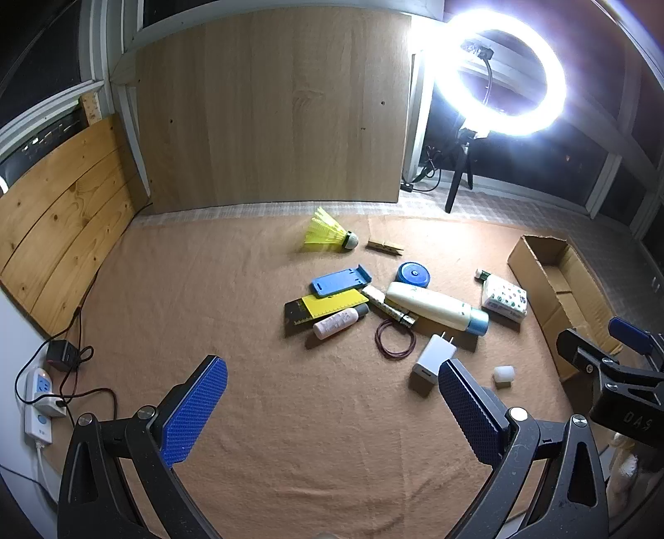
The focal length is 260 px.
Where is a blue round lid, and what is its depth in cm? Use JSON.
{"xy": [413, 274], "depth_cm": 35.8}
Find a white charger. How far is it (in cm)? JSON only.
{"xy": [439, 350], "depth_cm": 27.0}
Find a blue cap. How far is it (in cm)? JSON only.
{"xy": [478, 324], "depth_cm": 28.7}
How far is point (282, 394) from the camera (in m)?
0.256
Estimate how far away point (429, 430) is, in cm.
23.0
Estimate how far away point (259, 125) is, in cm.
39.8
